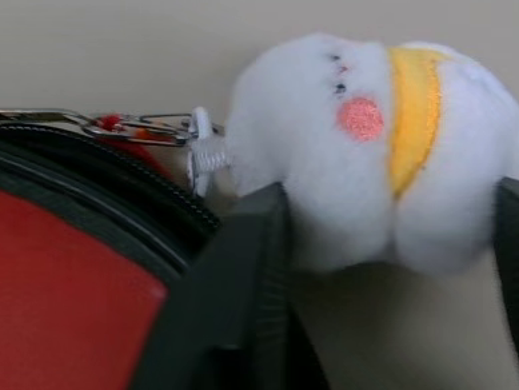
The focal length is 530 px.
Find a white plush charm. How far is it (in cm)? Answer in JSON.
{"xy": [390, 144], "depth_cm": 9.0}
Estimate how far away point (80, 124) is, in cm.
13.3
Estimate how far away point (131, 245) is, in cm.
10.9
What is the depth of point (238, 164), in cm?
10.9
